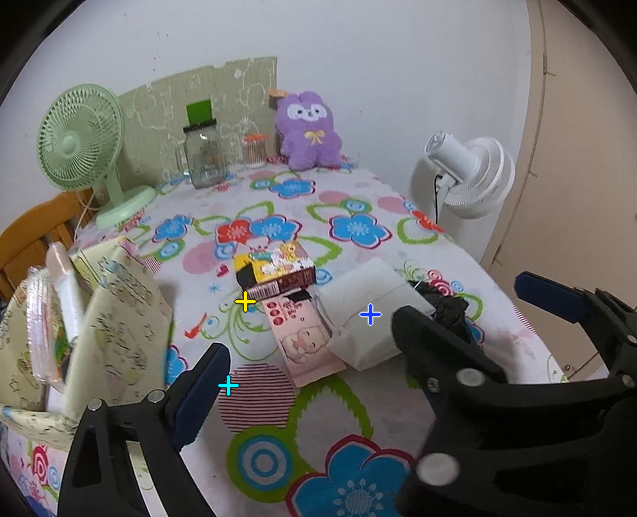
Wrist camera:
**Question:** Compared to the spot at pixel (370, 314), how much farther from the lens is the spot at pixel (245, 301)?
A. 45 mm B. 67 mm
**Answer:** A

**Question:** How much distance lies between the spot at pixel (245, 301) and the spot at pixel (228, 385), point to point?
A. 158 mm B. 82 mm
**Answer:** B

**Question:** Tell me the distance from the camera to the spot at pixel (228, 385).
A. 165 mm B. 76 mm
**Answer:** A

